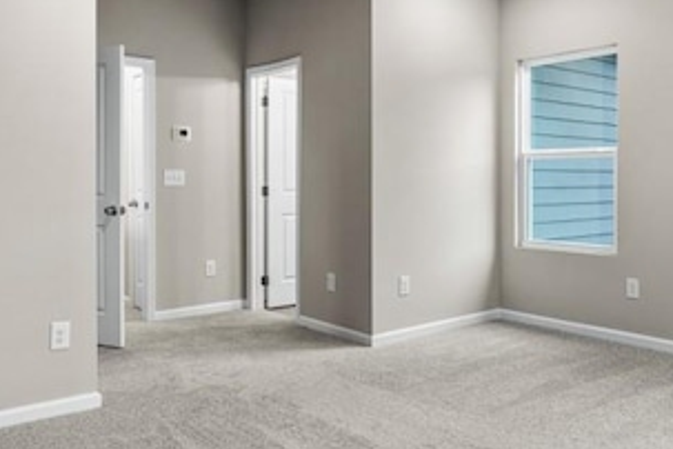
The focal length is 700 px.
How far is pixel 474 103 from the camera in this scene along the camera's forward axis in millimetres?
5123

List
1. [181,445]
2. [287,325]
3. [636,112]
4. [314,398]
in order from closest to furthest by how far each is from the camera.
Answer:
[181,445]
[314,398]
[636,112]
[287,325]

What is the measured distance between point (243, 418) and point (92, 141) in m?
1.46

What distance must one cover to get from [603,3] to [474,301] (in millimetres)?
2307

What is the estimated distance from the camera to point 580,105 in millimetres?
4877

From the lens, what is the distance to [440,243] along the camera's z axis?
16.3 feet

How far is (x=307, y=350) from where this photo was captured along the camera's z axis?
4.52m

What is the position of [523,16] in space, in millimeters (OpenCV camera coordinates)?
(1403, -1557, 5075)

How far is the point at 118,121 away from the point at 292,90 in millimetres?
2066

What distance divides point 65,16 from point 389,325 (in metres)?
2.68

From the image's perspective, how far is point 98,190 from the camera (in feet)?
14.9

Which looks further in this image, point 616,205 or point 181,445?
point 616,205

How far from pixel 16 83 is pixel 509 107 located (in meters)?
3.42

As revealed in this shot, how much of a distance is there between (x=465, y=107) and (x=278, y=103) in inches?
70.6

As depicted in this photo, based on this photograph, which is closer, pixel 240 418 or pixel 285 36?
pixel 240 418

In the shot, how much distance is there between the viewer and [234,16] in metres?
5.80

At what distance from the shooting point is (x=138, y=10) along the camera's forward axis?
210 inches

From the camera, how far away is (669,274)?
427 cm

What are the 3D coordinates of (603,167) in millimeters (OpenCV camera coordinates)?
(1871, -399, 4741)

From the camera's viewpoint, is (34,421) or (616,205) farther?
(616,205)

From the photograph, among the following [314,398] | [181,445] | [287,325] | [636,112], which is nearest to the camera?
[181,445]

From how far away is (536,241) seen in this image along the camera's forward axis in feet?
17.0

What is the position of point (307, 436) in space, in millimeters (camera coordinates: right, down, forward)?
(-113, 891, 3001)
